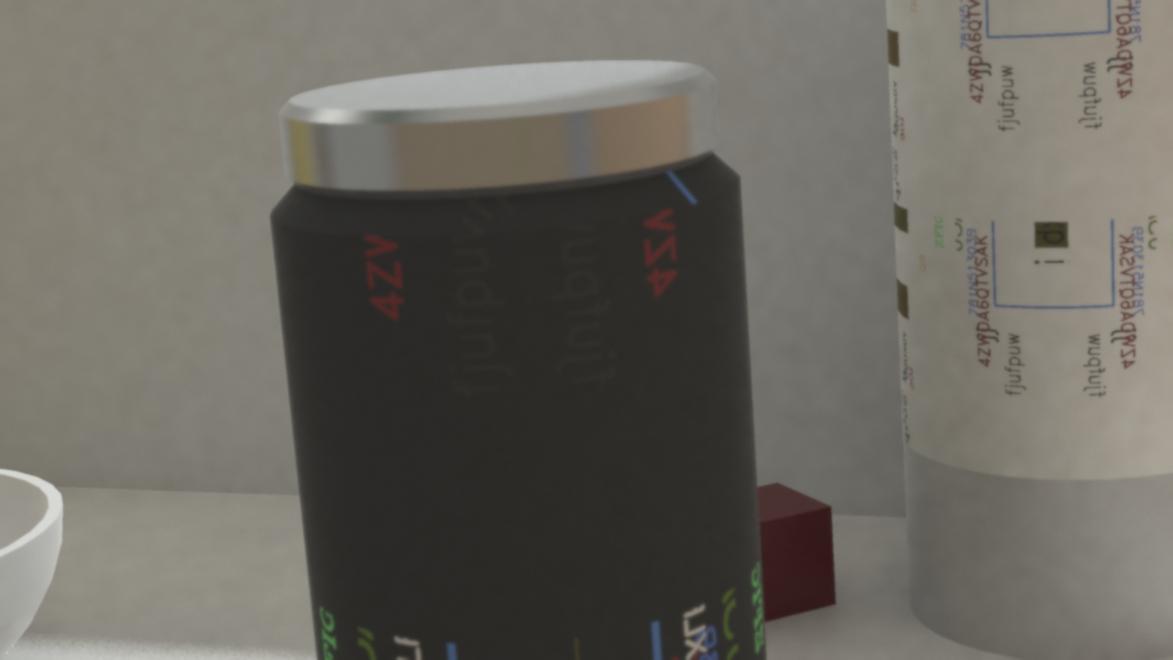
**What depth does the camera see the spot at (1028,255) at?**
I'd say 40.2 centimetres.

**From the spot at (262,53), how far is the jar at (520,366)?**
About 24.8 centimetres, straight-line.

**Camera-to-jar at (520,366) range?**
Approximately 32.8 centimetres.

